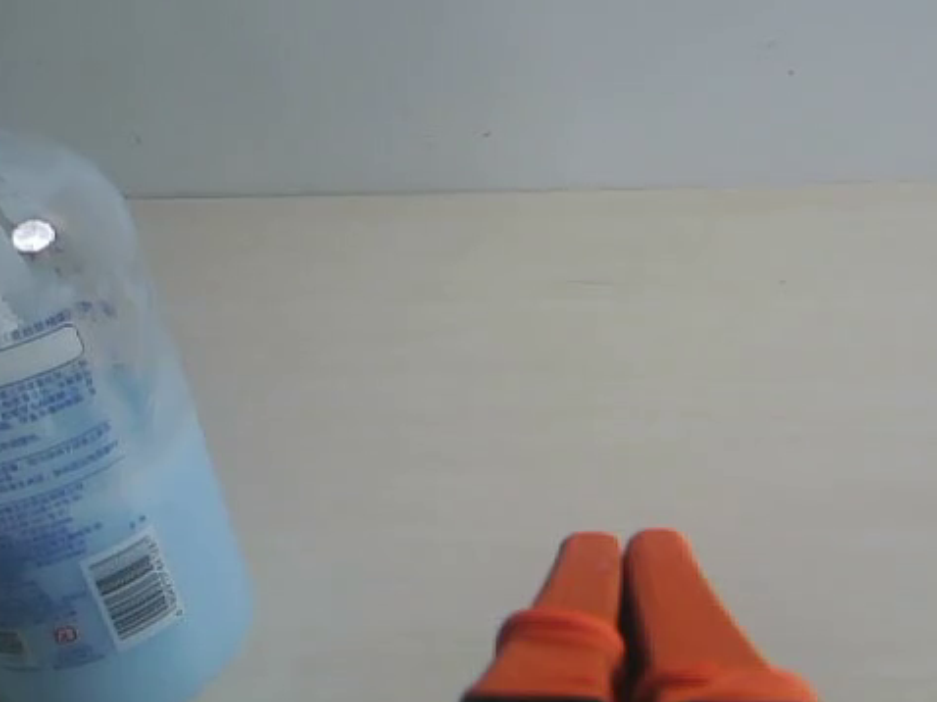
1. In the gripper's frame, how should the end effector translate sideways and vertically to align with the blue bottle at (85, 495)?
14.7 cm to the left; 6.4 cm down.
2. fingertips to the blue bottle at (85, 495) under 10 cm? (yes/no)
No.
